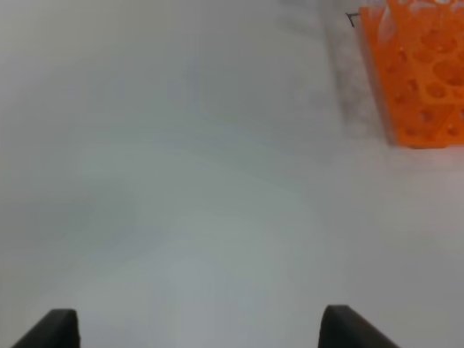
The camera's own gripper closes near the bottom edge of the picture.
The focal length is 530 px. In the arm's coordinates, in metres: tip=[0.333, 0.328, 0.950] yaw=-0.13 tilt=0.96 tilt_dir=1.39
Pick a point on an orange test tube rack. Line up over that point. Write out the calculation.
Orange test tube rack: at (421, 80)
Going straight down, the gripper lands: below the picture
Gap right in the picture: about 0.199 m
Gap up in the picture: about 0.277 m
Picture right, in the arm's axes = (cos(yaw), sin(yaw)) = (cos(-0.13), sin(-0.13)) = (0.992, -0.130)
Picture up, in the arm's axes = (-sin(yaw), cos(yaw)) = (0.130, 0.992)
Move = gap right * picture right + gap up * picture up = 0.199 * (0.992, -0.130) + 0.277 * (0.130, 0.992) = (0.233, 0.249) m
Target = tip + move = (0.333, 0.328) + (0.233, 0.249) = (0.566, 0.577) m
Length of the move = sqrt(0.233^2 + 0.249^2) = 0.341 m
Lined up to begin with (within 0.02 m)? 0.341 >= 0.02, so no
